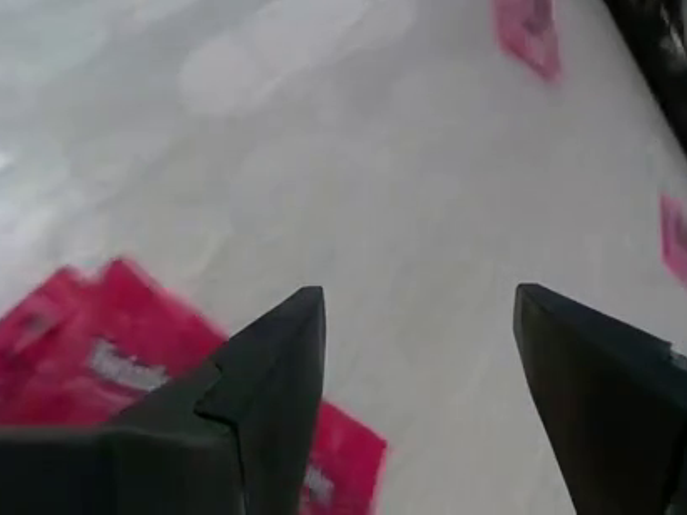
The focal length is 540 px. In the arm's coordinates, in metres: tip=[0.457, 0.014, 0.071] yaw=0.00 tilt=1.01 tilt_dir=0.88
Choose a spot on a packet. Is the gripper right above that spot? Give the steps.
Packet: at (79, 373)
Going straight down, the gripper lands at: (238, 345)
Offset right in the picture ≈ -0.042 m
Offset up in the picture ≈ -0.010 m
Picture right, in the arm's axes = (cos(yaw), sin(yaw)) = (cos(0.00), sin(0.00)) = (1.000, 0.000)
Picture up, in the arm's axes = (-sin(yaw), cos(yaw)) = (0.000, 1.000)
Move = offset right × picture right + offset up × picture up = -0.042 × (1.000, 0.000) + (-0.010) × (0.000, 1.000) = (-0.042, -0.010) m
Target = tip + move = (0.457, 0.014) + (-0.042, -0.010) = (0.415, 0.004) m
Distance to move = √((-0.042)² + (-0.010)²) = 0.043 m
Lined up (within 0.02 m)? 0.043 ≥ 0.02, so no
